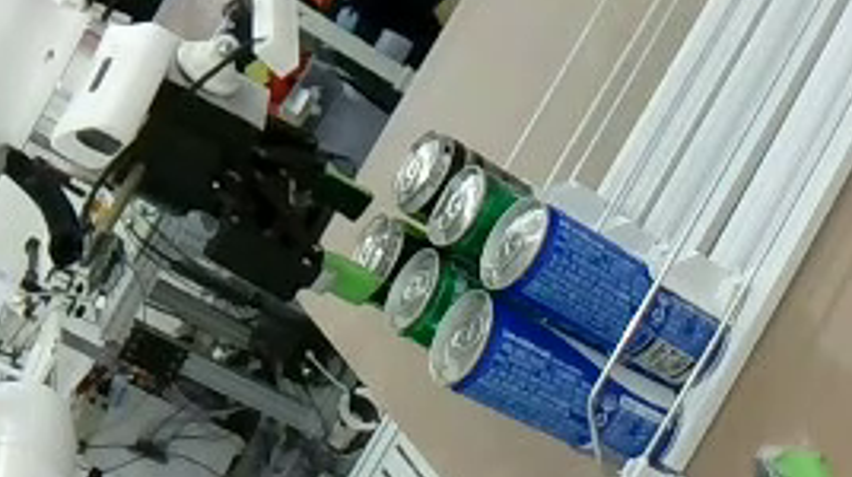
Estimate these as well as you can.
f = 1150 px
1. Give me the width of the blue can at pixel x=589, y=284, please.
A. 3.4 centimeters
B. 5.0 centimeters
B. 5.0 centimeters
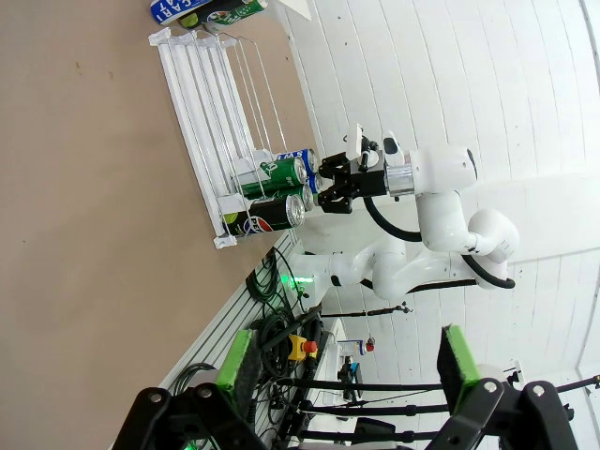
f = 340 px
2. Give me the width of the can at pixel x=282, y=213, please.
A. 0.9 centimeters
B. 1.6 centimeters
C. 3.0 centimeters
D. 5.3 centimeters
D. 5.3 centimeters
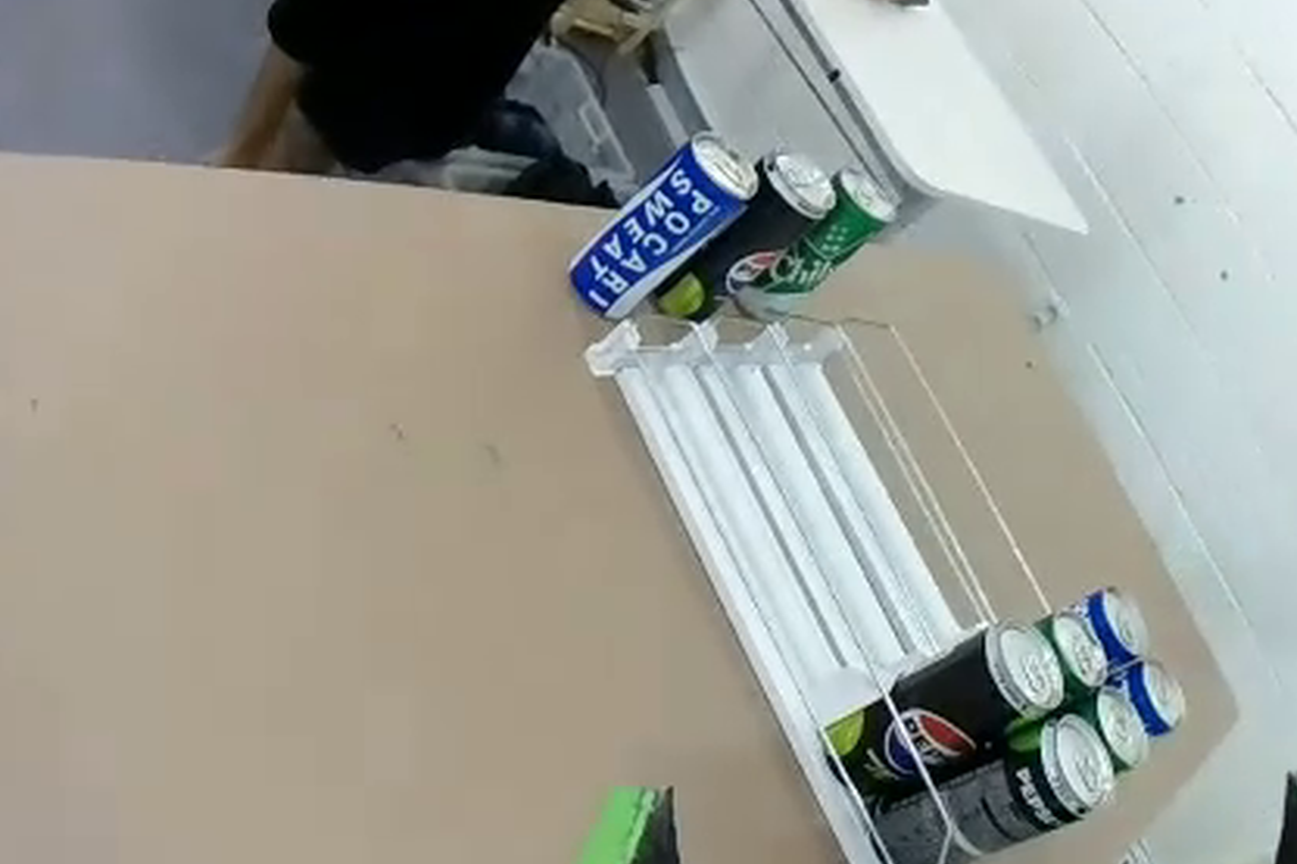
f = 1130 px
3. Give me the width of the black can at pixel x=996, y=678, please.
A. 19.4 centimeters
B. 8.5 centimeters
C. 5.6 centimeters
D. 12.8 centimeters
C. 5.6 centimeters
